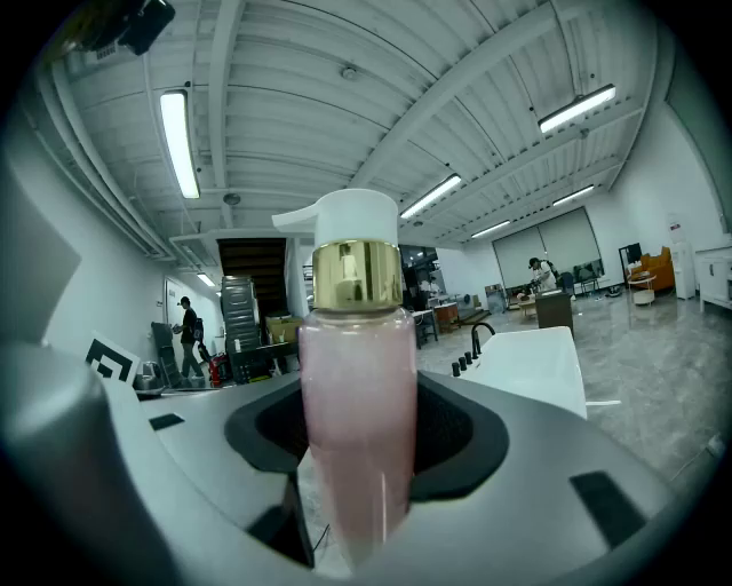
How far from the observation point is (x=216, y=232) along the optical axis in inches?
86.89

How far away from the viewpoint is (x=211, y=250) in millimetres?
2645

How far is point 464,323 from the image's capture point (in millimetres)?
4781

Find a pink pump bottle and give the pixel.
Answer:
(355, 389)

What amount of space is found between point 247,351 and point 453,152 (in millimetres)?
3739

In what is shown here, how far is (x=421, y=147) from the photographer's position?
1.762 metres

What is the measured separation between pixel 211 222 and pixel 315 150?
2.037 metres

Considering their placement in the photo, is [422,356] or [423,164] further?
[422,356]

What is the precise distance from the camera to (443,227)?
4.482m

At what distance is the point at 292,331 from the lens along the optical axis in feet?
8.269

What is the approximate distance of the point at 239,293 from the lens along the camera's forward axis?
96.33 inches

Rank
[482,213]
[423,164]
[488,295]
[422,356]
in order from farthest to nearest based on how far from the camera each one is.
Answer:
1. [488,295]
2. [482,213]
3. [422,356]
4. [423,164]

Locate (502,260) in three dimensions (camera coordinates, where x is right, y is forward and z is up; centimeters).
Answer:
(472.3, 514.0, 108.2)

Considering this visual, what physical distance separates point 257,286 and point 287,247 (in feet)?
3.953

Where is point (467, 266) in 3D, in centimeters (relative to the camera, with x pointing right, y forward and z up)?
(345.1, 551.2, 87.3)

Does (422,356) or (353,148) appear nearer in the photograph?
(353,148)

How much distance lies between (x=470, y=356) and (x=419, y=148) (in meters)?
2.364

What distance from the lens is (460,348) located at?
3000 mm
